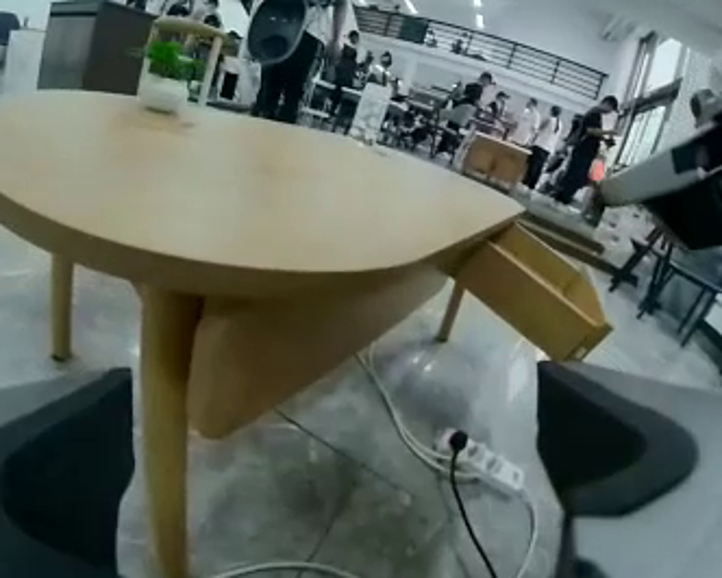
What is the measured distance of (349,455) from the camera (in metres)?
0.57

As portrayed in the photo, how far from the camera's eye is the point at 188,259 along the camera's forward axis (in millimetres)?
107

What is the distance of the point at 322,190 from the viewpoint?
0.815 feet

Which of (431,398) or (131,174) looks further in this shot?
(431,398)

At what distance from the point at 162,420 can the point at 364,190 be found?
0.24 meters

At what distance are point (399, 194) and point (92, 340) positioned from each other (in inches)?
25.45

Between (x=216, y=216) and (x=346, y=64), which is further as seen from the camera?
(x=346, y=64)

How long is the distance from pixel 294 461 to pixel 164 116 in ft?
1.79

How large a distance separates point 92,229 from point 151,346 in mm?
82

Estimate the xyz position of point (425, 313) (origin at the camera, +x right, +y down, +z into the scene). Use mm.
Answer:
(211, 86, 1094)

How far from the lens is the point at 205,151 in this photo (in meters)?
0.24

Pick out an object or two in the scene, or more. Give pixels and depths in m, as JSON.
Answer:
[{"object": "table leg", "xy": [164, 422], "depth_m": 0.183}, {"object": "drawer", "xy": [540, 292], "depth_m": 0.442}]

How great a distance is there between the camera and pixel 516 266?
44.9 centimetres

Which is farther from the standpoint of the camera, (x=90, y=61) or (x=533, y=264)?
(x=90, y=61)

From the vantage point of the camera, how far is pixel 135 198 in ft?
0.42

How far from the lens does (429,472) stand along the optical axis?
585 millimetres

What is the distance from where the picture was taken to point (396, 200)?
0.31m

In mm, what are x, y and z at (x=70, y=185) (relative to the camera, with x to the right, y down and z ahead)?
(-135, -41, 114)
